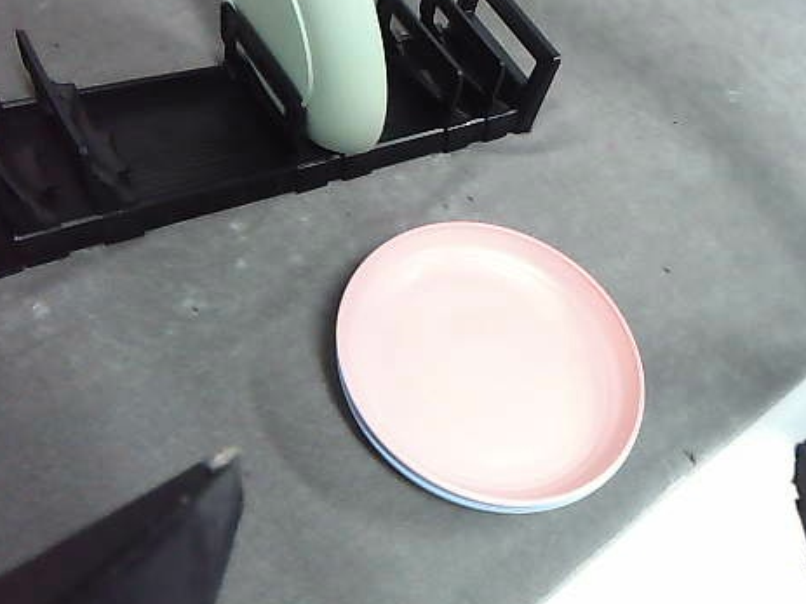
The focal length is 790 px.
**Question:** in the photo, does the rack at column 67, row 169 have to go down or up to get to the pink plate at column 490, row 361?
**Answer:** Down

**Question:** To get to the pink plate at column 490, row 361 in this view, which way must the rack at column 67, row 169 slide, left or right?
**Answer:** Right

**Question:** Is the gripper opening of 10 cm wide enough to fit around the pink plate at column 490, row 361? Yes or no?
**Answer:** No

